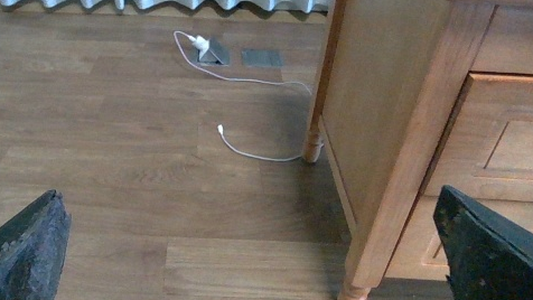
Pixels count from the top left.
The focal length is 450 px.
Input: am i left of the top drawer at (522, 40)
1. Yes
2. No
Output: 1.
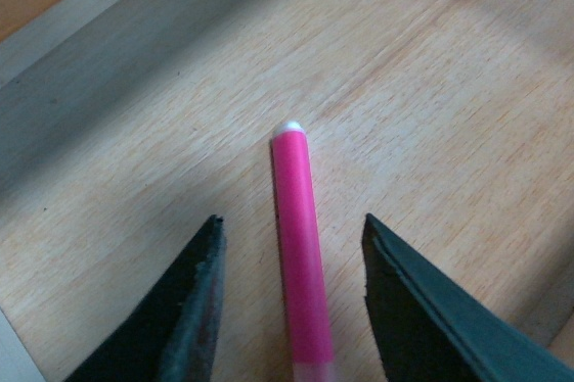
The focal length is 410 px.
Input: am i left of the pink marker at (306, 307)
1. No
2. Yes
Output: 2.
